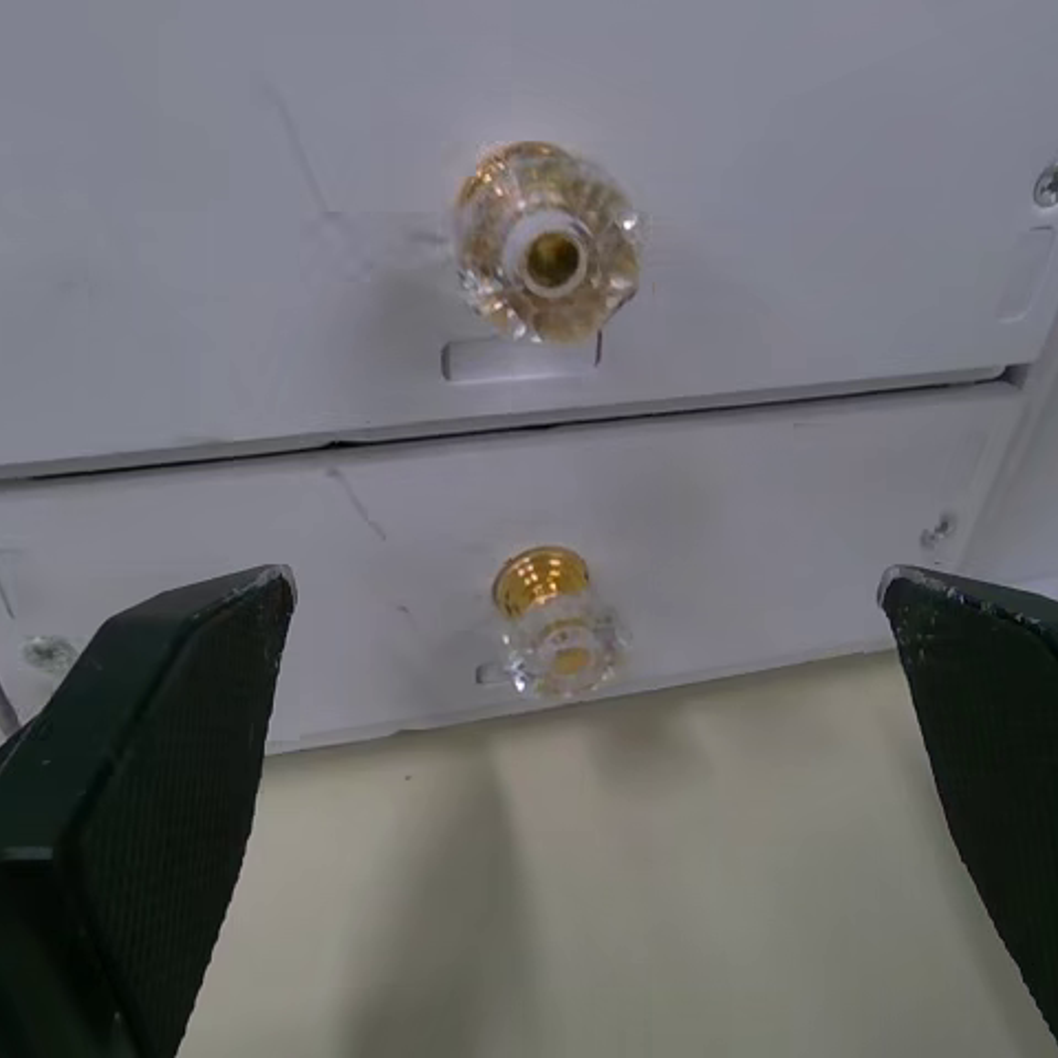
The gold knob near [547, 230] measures 2 centimetres across.
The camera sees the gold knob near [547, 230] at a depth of 9 centimetres.
